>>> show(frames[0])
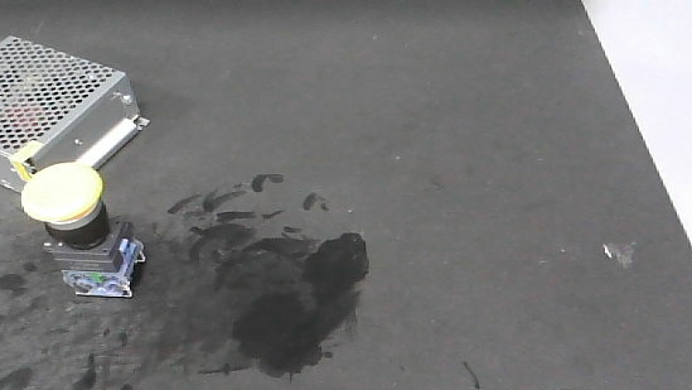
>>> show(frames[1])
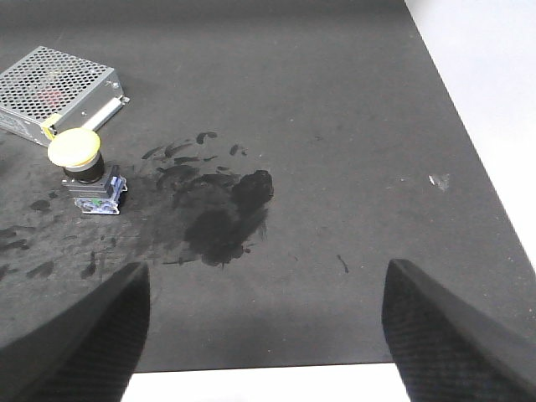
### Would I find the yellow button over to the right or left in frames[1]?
left

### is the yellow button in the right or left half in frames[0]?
left

